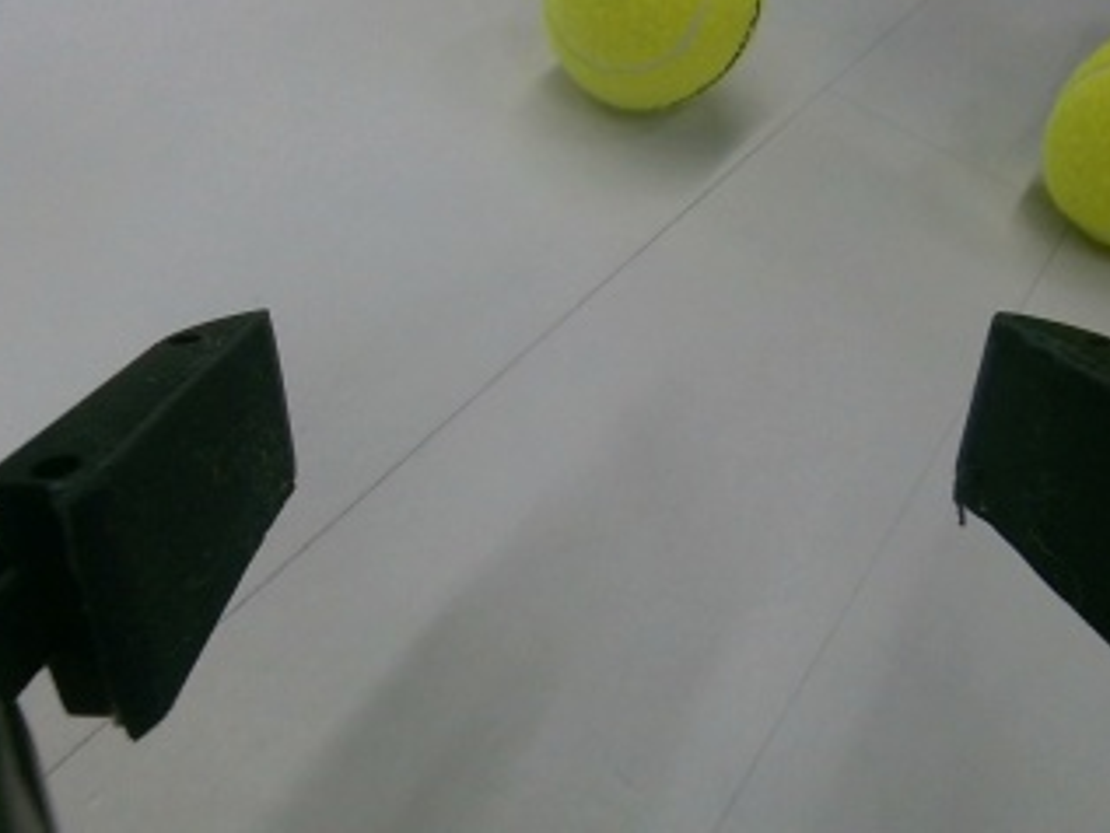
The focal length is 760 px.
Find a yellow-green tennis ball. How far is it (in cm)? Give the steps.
Pixel: (646, 47)
Edges: (558, 52), (740, 52)
Span in pixels = 740 - 558 = 182 px
Actual span: about 5.3 cm
Distance = focal length * actual span / span in pixels = 760 * 5.3 / 182 = 22.1 cm
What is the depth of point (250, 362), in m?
0.086
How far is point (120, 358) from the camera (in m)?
0.170
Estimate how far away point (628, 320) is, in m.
0.195
